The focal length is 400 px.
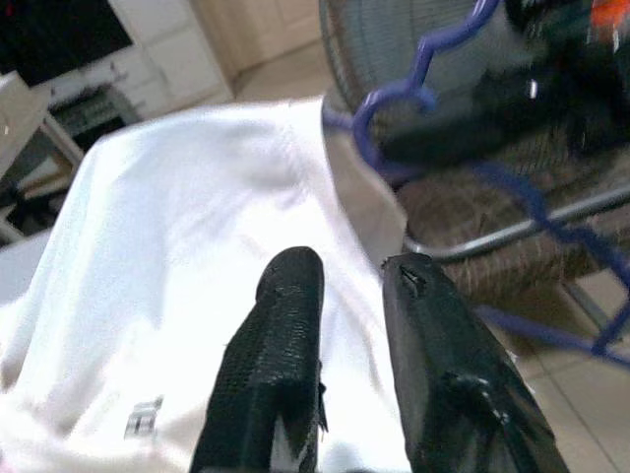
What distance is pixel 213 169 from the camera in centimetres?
21.5

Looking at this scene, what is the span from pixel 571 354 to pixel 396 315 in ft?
3.256

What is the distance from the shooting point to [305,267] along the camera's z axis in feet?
0.277

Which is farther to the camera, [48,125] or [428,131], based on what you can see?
[48,125]

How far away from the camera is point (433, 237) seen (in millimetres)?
666

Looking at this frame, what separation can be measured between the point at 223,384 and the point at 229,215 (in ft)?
0.537

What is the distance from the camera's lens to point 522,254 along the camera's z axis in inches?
24.16

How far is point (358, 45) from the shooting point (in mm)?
470

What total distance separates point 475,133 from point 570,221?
529 millimetres

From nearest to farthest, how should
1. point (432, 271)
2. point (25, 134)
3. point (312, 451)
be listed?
point (312, 451) → point (432, 271) → point (25, 134)

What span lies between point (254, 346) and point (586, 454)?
947 millimetres

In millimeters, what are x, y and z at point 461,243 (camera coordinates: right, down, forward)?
(228, 10, 634)

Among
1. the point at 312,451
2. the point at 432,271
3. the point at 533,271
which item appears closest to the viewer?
the point at 312,451

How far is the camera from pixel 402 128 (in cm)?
18.2

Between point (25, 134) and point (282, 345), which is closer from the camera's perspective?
point (282, 345)

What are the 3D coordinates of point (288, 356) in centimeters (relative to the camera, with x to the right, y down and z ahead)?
(-0.4, 1.8, 6.2)

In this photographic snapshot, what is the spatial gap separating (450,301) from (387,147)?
0.409 feet

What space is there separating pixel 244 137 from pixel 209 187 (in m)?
0.034

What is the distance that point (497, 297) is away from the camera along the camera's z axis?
0.642 metres

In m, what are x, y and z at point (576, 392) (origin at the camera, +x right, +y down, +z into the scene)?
(0.536, 0.319, 0.825)

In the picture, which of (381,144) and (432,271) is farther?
(381,144)

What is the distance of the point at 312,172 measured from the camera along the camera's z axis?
203 millimetres

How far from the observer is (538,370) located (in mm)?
867
